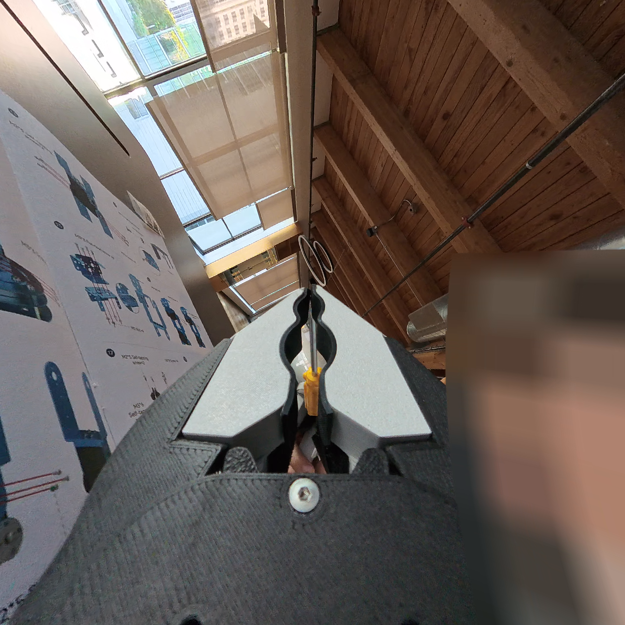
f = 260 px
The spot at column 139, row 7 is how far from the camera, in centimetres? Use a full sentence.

From the lens, the spot at column 139, row 7 is about 244.9 cm away.

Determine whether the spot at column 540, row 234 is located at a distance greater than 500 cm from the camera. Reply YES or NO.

NO

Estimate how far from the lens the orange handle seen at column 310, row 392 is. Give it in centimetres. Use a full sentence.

From where the picture was taken, the orange handle seen at column 310, row 392 is about 22.2 cm away.

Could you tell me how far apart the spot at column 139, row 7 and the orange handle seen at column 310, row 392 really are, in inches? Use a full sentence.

Measured point to point, the spot at column 139, row 7 and the orange handle seen at column 310, row 392 are 157.9 in apart.

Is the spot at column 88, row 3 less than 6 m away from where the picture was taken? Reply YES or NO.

YES

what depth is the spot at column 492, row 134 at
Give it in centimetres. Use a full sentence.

Relative to the camera, the spot at column 492, row 134 sits at a depth of 211.5 cm.

